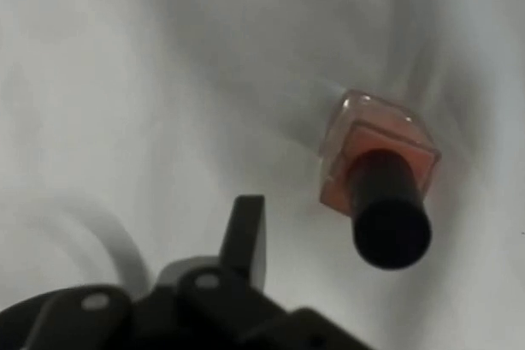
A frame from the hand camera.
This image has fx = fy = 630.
The estimated depth of the black cap at (x=392, y=227) from the camera is 5.4 inches.
The width across the black cap at (x=392, y=227) works out to 0.6 inches.
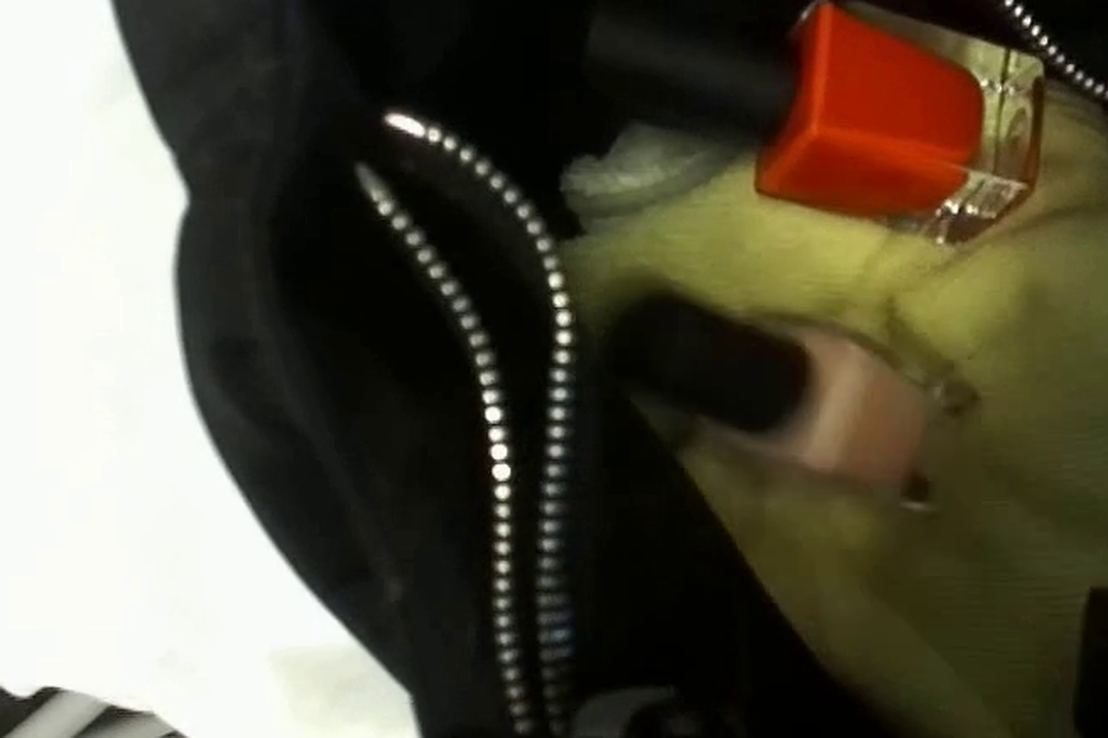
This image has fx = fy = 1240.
The estimated depth of the black cap at (x=688, y=78) from the camera is 8.1 inches.
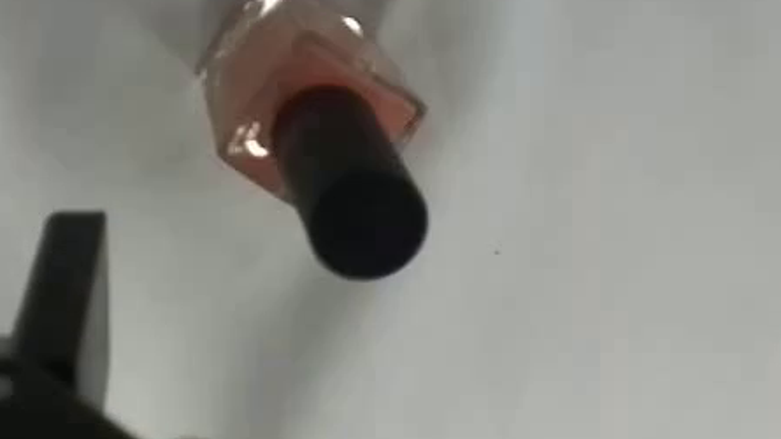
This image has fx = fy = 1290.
The estimated depth of the black cap at (x=351, y=188) from the camera is 7.1 inches.
